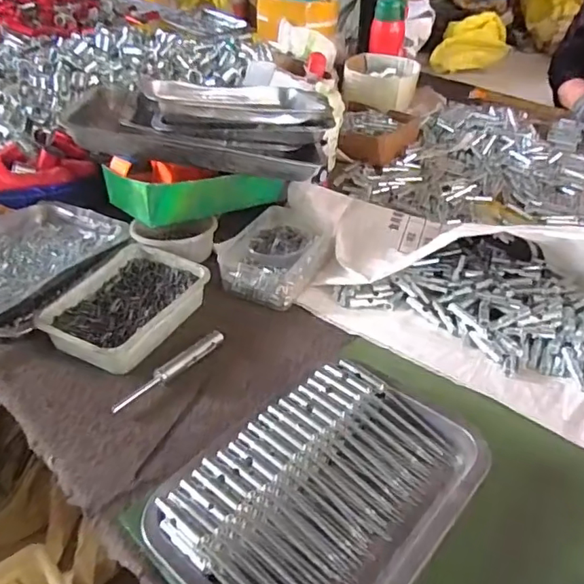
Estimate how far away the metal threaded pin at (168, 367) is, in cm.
55.4
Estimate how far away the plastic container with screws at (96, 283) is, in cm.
61.4
